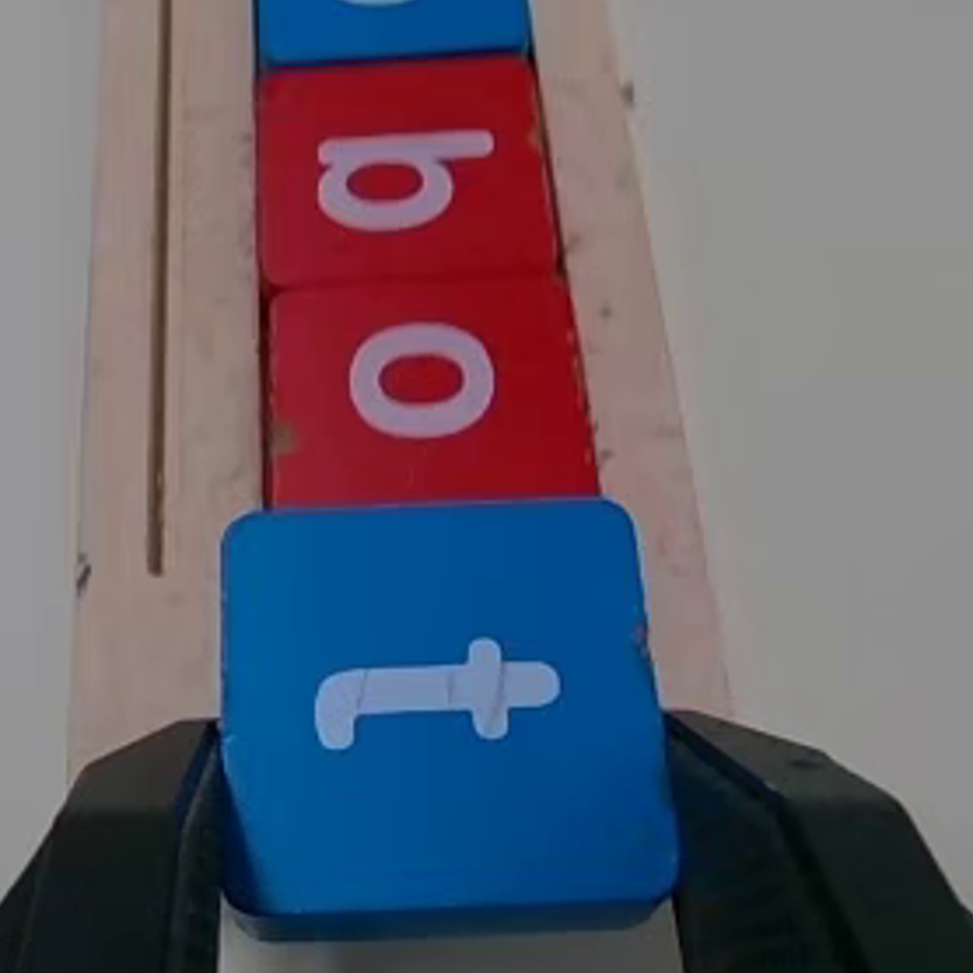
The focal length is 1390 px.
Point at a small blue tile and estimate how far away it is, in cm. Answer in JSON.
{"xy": [442, 729], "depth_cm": 9.5}
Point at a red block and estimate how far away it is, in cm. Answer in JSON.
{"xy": [428, 390], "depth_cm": 12.6}
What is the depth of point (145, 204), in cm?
14.7
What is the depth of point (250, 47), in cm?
15.2
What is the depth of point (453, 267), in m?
0.131
